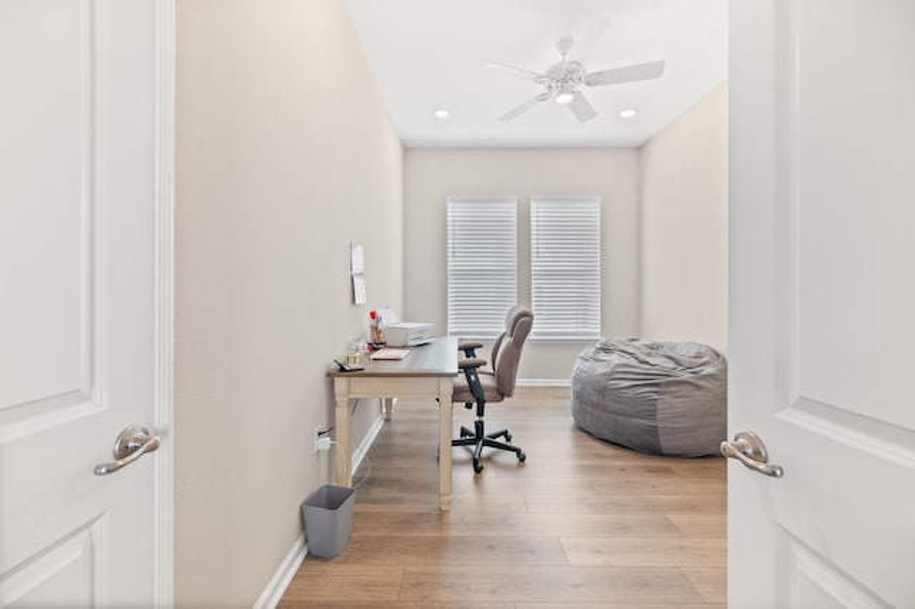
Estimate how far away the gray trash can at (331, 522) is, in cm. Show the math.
Endpoints: (327, 484), (327, 559)
Actual span ≈ 32.9 cm
Apparent span = 559 − 484 = 75 px
Focal length ≈ 400 px
Distance from the camera = focal length × actual span / apparent span = 400 × 32.9 / 75 = 175.5 cm
